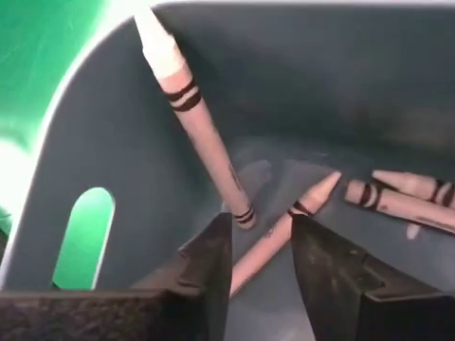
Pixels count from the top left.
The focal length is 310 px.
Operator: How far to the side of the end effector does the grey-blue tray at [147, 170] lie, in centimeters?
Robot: left by 4.1 centimeters
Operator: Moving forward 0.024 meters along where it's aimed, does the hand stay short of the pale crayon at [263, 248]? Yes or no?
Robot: no
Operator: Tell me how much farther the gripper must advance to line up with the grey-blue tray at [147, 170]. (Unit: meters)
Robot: 0.006 meters
